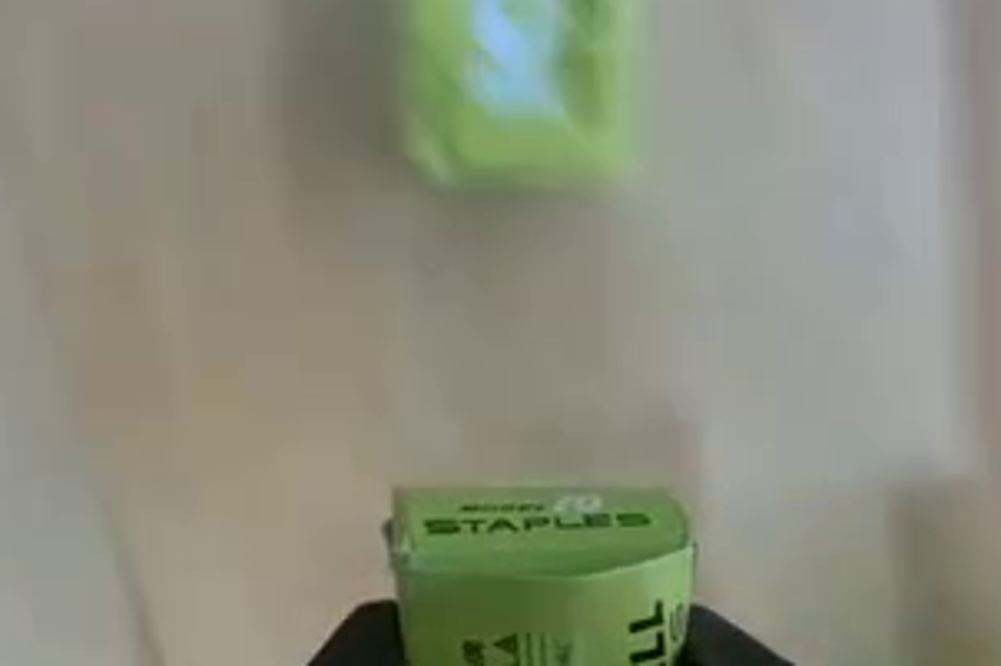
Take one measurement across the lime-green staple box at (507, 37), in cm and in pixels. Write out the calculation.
Physical size ~ 2.8 cm
Opposite edges: (410, 35), (638, 40)
Apparent size = sqrt((638 - 410)**2 + (40 - 35)**2) = 228 px
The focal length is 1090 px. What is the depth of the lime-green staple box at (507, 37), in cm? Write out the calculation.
Distance from the camera = focal length * physical size / apparent size = 1090 * 2.8 / 228 = 13.4 cm
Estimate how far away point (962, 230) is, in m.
0.158
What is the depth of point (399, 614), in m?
0.092
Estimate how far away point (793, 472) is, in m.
0.166
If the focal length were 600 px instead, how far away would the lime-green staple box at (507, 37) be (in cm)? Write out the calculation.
Distance from the camera = focal length * physical size / apparent size = 600 * 2.8 / 228 = 7.4 cm
